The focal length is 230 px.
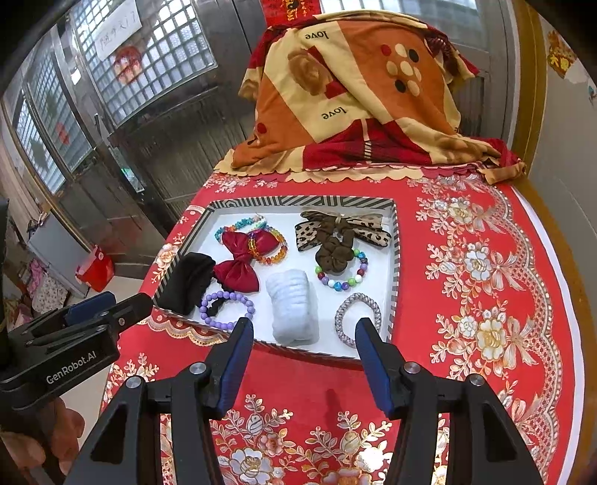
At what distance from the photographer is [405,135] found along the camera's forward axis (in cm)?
40.2

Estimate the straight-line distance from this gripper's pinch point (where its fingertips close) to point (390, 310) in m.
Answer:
0.14

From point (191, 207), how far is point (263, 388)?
1.356 feet

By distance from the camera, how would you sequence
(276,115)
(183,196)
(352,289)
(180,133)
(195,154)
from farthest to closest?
(183,196), (195,154), (180,133), (276,115), (352,289)

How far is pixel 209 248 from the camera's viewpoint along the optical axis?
38.2cm

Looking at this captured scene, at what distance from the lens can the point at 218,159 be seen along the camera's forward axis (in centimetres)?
82.1

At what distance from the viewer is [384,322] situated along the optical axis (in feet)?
0.78

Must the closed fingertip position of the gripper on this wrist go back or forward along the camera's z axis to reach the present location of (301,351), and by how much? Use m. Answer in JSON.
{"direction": "forward", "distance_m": 0.084}

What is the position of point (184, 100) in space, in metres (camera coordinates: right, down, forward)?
(-0.418, -0.591, 0.594)

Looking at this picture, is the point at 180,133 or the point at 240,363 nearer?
the point at 240,363

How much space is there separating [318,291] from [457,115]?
1.986 feet

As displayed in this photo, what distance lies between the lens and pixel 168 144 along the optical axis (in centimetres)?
76.7

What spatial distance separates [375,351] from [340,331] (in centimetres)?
15.9

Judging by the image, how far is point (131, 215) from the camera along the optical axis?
1.06 meters

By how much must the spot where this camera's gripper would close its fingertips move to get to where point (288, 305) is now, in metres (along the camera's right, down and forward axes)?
(-0.014, 0.006, 0.113)

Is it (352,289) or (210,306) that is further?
(210,306)

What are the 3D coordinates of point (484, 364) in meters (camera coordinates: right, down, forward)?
(0.207, 0.113, 0.180)

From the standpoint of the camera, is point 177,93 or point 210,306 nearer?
point 210,306

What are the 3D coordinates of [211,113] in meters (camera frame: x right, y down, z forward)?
(-0.319, -0.537, 0.643)

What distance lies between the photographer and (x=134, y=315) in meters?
0.13

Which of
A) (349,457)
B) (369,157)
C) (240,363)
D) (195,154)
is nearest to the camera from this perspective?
(240,363)

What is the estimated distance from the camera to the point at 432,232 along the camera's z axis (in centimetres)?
30.4

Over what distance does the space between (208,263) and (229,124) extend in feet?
2.02

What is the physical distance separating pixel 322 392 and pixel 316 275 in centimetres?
14.6

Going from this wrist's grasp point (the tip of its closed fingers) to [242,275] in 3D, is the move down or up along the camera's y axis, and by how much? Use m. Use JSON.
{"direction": "up", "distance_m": 0.022}

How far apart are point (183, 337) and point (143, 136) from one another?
965 mm

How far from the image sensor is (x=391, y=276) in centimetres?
26.7
